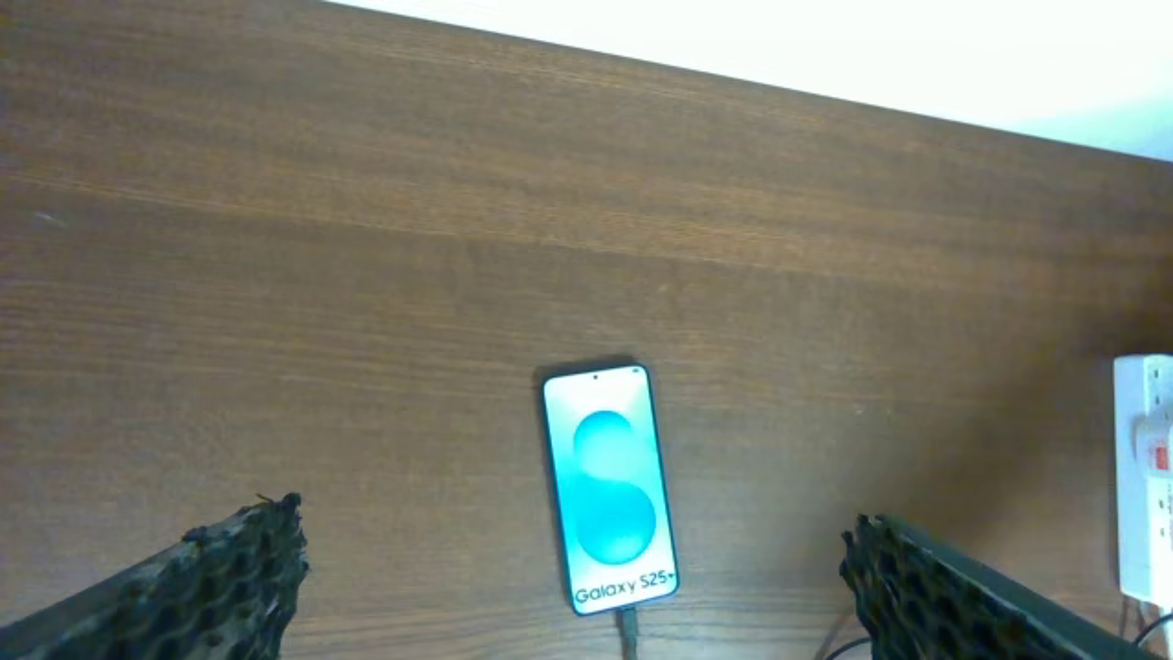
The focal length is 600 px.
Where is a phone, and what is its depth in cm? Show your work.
Position in the image: (596, 402)
Edge pixels: (593, 371), (627, 603)
Size in the image = √((627 - 593)² + (603 - 371)²) = 234 px
Physical size ≈ 15.5 cm
Depth = focal length × physical size / size in the image = 600 × 15.5 / 234 = 39.7 cm
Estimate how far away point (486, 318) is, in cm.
39.7
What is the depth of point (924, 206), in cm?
49.6
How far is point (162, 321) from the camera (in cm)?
35.0
